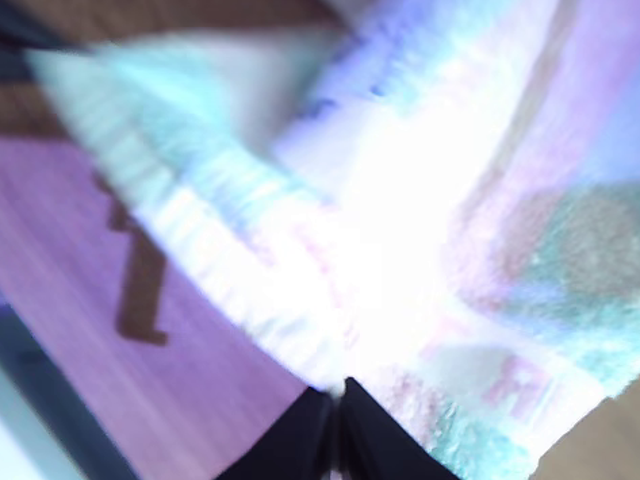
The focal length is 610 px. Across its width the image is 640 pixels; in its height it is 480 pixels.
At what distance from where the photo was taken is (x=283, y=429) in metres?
0.10

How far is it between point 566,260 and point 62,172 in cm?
18.8

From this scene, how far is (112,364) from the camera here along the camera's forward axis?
9.35 inches

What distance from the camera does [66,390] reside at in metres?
0.24

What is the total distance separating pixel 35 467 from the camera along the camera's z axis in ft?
0.79

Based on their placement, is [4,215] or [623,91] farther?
[4,215]

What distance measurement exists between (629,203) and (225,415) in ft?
0.52

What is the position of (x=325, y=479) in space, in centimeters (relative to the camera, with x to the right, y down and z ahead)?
(0.1, 4.4, 11.0)

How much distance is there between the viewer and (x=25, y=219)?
245mm

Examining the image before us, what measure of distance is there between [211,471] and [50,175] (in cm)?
13.1

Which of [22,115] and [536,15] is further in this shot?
[22,115]

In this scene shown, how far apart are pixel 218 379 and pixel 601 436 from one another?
0.450 ft

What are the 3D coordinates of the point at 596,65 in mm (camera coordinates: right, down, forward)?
(81, -51, 182)

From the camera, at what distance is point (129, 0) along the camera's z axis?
241mm

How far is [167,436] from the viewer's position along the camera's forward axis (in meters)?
0.23

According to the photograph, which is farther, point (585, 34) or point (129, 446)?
point (129, 446)

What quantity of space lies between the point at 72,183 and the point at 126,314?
0.183 ft

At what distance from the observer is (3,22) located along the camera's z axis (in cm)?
13.4

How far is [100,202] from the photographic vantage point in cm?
24.0

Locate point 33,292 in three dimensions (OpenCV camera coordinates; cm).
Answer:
(-11.4, 2.1, 24.4)

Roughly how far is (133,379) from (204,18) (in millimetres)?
140
